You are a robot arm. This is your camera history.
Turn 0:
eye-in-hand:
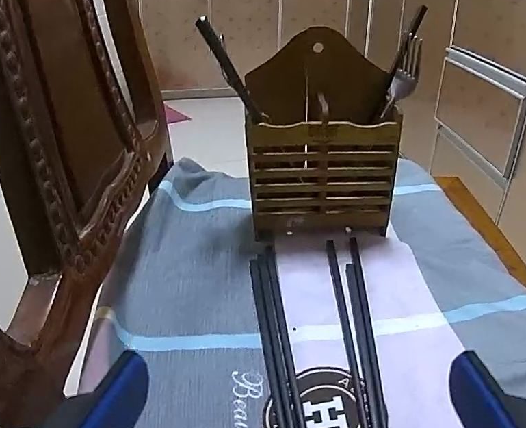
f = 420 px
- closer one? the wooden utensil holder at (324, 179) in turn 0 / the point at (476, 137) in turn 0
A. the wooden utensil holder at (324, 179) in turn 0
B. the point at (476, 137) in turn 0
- A.
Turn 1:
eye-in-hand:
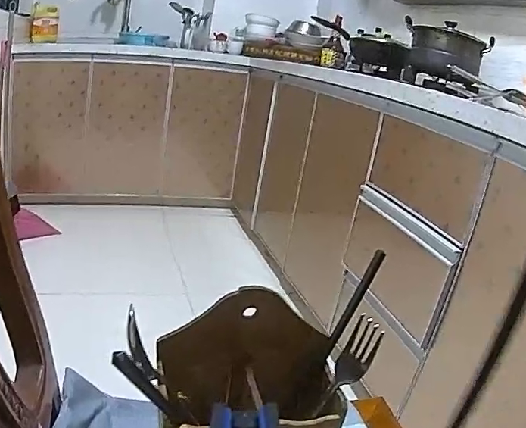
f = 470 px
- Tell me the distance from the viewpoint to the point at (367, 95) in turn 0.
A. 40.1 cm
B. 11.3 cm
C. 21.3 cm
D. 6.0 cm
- A.
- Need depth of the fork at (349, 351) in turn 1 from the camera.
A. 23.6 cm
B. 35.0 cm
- B.
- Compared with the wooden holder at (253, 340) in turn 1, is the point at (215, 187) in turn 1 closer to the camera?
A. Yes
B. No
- B.
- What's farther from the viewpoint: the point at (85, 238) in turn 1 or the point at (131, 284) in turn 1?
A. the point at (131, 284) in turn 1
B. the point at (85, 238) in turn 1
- B.
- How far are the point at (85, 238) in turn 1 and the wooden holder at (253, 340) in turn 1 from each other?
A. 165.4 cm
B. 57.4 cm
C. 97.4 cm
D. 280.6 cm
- A.
